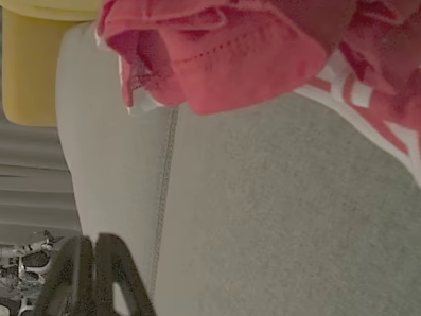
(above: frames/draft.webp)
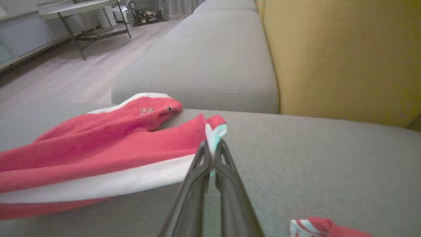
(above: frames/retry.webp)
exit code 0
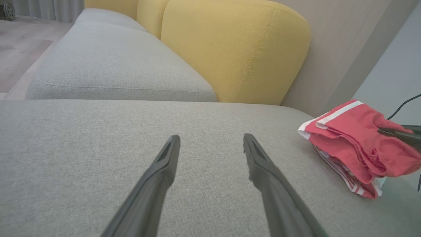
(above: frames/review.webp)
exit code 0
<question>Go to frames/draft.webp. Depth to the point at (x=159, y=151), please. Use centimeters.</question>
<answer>64.5</answer>
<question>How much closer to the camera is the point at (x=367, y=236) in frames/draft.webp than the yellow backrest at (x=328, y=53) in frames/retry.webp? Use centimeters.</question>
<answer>11.2</answer>
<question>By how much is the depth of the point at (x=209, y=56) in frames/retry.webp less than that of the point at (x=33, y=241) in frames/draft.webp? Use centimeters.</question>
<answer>295.5</answer>
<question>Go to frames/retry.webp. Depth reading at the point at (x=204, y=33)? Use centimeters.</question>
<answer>75.2</answer>
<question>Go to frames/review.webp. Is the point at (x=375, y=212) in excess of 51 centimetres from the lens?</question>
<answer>no</answer>
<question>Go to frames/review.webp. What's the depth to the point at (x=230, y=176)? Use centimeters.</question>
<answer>20.9</answer>
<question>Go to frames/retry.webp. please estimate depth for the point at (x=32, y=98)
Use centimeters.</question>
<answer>120.0</answer>
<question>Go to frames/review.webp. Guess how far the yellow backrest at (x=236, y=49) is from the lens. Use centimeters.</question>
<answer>58.2</answer>
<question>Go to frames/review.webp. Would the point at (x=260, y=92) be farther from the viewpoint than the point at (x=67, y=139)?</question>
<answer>yes</answer>
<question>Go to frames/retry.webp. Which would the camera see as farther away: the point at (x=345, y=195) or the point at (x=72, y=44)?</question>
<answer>point at (x=72, y=44)</answer>
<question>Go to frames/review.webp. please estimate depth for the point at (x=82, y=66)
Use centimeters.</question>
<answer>42.7</answer>
